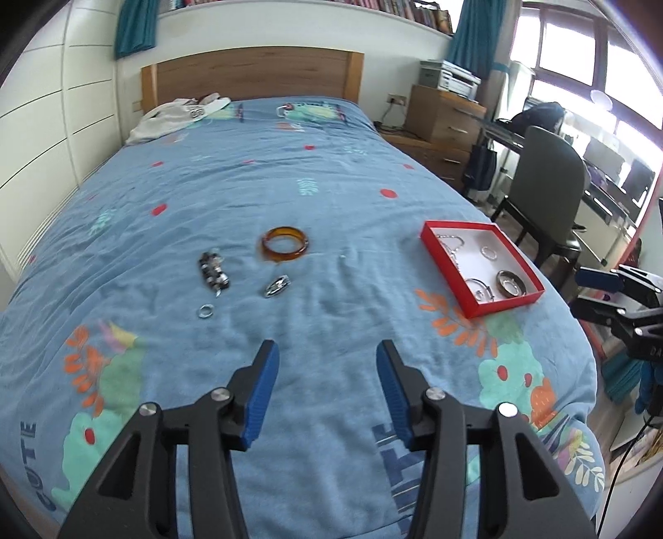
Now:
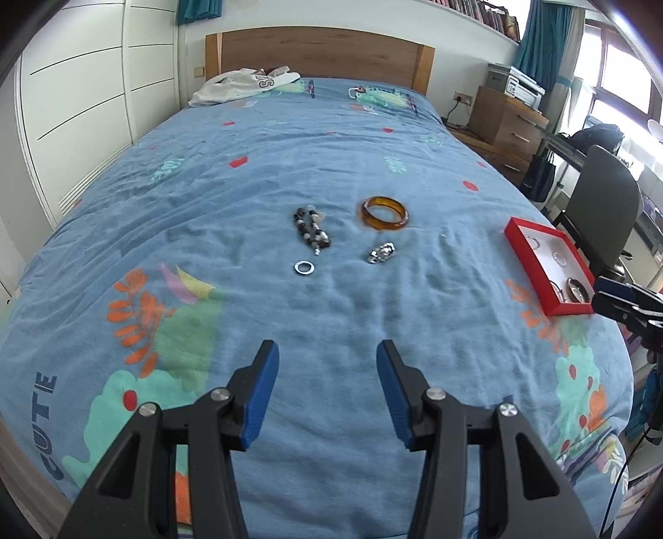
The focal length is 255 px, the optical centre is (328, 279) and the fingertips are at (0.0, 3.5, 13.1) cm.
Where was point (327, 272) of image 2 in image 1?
[225, 313]
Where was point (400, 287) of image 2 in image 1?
[291, 319]
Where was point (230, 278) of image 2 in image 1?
[148, 327]
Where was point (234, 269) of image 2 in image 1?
[151, 319]
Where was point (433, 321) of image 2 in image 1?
[323, 347]
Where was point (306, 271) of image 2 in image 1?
[207, 314]
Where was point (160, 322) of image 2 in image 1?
[102, 371]
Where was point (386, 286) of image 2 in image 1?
[277, 319]
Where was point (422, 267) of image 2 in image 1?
[315, 294]
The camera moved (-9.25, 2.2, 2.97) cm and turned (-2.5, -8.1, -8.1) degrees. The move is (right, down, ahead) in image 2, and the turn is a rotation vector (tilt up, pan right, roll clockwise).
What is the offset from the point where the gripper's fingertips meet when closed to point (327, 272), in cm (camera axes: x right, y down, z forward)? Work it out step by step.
Same point in image 1: (225, 313)
Lens distortion: too large to triangulate
Estimated depth ≈ 30.4 cm
Right of the camera = (x - centre x) × depth / focal length = (327 - 328) × 30.4 / 255 = -0.1 cm
Down from the camera = (y - centre y) × depth / focal length = (272 - 279) × 30.4 / 255 = -0.8 cm
From the fingertips = (right, down, depth) - fingertips = (-0.1, -0.8, 30.4) - (0.0, 3.5, 13.1) = (-0.1, -4.3, 17.3) cm
Between the fingers? no
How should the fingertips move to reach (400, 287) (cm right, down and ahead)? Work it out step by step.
Same point in image 1: (291, 319)
Lens distortion: small
With the camera's turn undone = (291, 319) rotated by (2.5, 8.1, 8.1) degrees = (323, 304)
Parallax in x = 323 - 400 = -77 px
Pixels from centre = 323 - 328 = -5 px
Depth = (focal length × move right - pixels from centre × move ahead) / parallax = (255 × (-9.25) - (-5) × 2.97) / (-77) = (-2358.75 - (-14.85)) / (-77) = -2343.9 / (-77) = 30.4 cm
Right of the camera ≈ 8.9 cm
Down from the camera ≈ 1.1 cm
From the fingertips = (right, down, depth) - fingertips = (8.9, 1.1, 30.4) - (0.0, 3.5, 13.1) = (8.9, -2.4, 17.3) cm
Between the fingers? no
